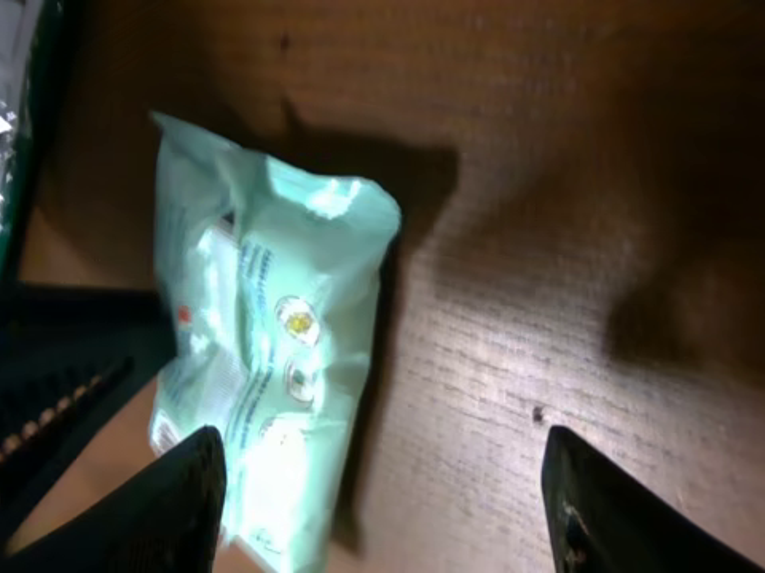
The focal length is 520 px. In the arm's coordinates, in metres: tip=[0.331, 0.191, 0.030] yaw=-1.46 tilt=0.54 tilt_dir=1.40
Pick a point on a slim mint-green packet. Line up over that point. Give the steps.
Slim mint-green packet: at (274, 233)
Going straight down, the gripper lands at: (461, 382)
Gap right in the image ≈ -0.041 m
Gap up in the image ≈ 0.038 m
Image right, in the arm's axes = (cos(yaw), sin(yaw)) = (cos(-1.46), sin(-1.46)) = (0.111, -0.994)
Image up, in the arm's axes = (-sin(yaw), cos(yaw)) = (0.994, 0.111)
Move = gap right × image right + gap up × image up = -0.041 × (0.111, -0.994) + 0.038 × (0.994, 0.111) = (0.033, 0.045) m
Goal = tip + move = (0.331, 0.191) + (0.033, 0.045) = (0.364, 0.236) m
Distance to move = √(0.033² + 0.045²) = 0.056 m
Lined up before the move (within 0.02 m)? 0.056 ≥ 0.02, so no
